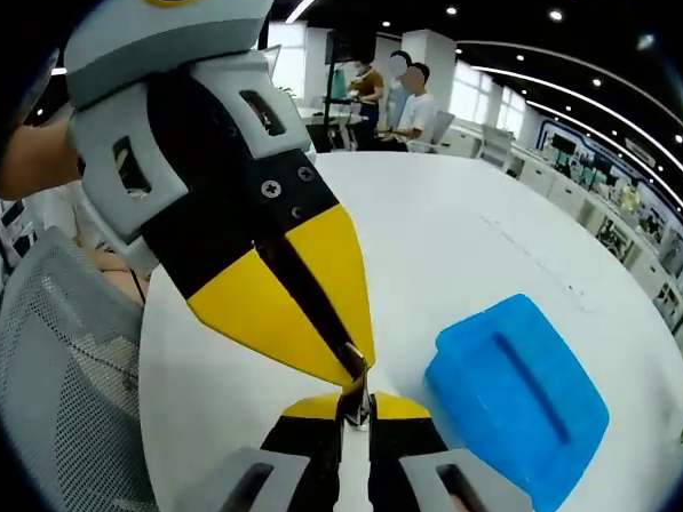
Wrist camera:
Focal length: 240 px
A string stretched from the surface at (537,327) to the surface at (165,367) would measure 0.350 m.
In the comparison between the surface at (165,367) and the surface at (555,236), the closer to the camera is the surface at (165,367).
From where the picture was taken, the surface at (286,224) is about 0.063 m away.
